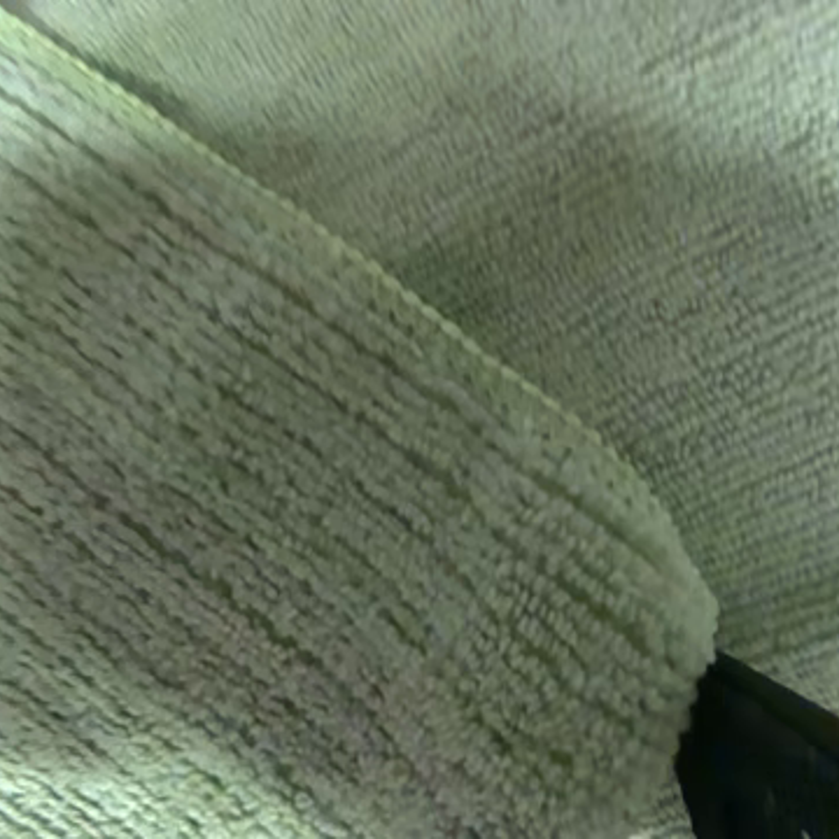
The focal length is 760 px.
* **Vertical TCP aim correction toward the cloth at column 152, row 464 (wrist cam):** Up.
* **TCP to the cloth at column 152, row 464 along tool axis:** 0.022 metres.
